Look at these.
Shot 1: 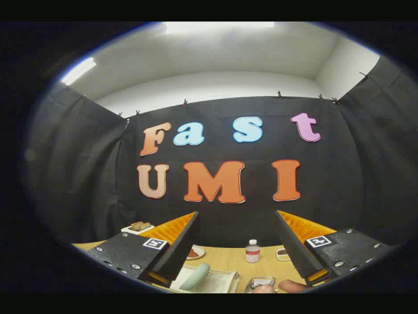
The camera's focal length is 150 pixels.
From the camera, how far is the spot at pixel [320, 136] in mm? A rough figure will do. 727 millimeters
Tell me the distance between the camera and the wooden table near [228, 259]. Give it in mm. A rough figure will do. 542 millimeters
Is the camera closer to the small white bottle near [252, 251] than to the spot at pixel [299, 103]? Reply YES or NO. YES
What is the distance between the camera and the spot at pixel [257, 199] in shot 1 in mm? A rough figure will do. 702 millimeters
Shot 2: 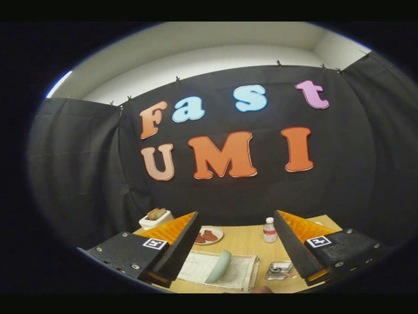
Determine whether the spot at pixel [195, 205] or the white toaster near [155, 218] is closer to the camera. the white toaster near [155, 218]
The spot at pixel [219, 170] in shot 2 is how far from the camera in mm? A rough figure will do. 775 millimeters
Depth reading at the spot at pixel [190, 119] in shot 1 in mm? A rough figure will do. 987 millimeters
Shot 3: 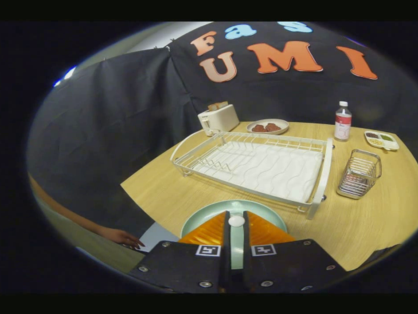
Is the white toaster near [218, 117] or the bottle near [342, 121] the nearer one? the bottle
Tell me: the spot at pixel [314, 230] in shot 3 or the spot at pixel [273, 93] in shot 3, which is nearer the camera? the spot at pixel [314, 230] in shot 3
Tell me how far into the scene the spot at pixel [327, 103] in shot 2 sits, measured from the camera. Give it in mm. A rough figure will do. 578 millimeters
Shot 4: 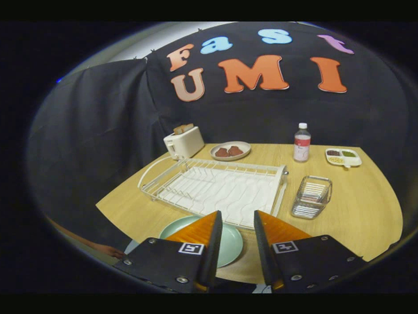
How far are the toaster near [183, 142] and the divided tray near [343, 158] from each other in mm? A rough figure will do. 724 millimeters
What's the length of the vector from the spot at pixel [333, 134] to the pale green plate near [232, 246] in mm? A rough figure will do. 708 millimeters
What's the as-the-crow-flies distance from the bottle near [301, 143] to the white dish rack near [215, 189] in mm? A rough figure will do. 355 millimeters
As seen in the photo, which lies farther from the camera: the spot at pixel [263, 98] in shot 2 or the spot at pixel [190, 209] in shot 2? the spot at pixel [190, 209] in shot 2
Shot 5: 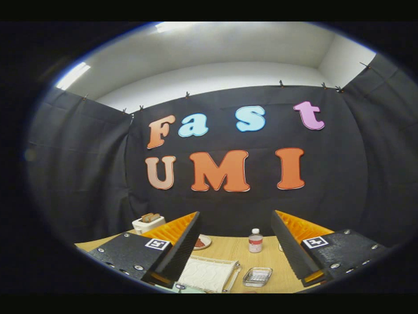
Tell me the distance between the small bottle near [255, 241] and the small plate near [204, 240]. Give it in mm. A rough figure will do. 327 millimeters
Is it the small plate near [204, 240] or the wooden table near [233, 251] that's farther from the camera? the small plate
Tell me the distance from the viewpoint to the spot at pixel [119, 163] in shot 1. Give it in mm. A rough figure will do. 1008 millimeters
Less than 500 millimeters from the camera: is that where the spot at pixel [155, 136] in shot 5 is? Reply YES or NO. NO
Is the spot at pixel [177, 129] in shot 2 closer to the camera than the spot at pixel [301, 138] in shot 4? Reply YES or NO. NO
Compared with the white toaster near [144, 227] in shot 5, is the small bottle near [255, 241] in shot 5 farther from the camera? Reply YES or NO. NO
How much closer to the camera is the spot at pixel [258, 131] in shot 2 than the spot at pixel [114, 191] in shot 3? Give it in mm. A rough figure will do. 206 millimeters
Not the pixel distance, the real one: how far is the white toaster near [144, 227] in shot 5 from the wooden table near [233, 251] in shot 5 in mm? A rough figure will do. 479 millimeters
